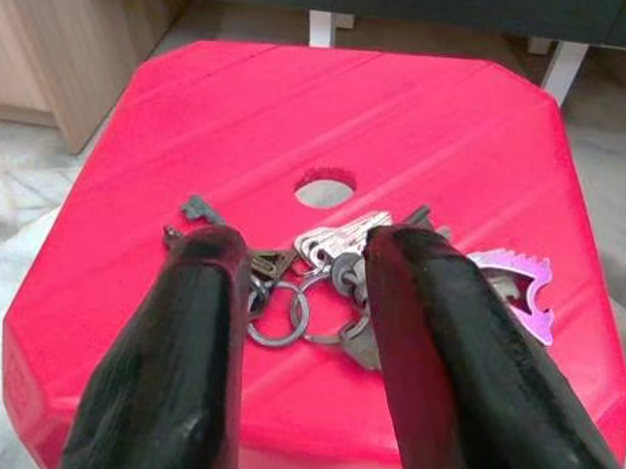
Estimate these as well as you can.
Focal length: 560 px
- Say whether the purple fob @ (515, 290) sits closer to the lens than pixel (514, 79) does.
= Yes
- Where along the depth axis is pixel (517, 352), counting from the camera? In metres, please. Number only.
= 0.06
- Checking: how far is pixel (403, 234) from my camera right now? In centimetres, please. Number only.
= 9
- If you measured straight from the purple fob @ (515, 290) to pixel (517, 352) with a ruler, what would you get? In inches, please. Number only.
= 8
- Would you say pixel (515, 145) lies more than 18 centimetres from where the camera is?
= Yes
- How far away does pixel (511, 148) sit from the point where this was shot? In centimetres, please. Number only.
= 31
